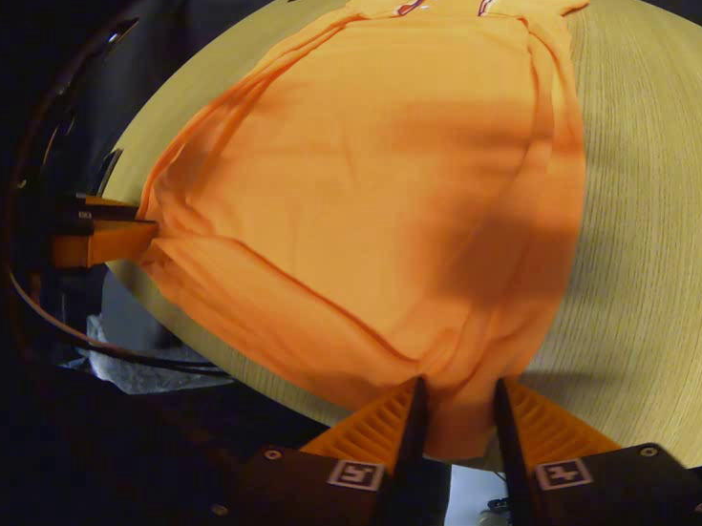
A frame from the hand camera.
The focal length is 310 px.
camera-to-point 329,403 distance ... 0.149 meters.
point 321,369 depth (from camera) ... 0.149 meters.
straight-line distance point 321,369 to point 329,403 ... 0.023 meters.
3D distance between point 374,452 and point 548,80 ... 0.246 meters.
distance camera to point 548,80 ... 0.137 meters.
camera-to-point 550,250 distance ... 0.118 meters.
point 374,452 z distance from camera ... 0.084 meters.
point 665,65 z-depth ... 0.108 meters.
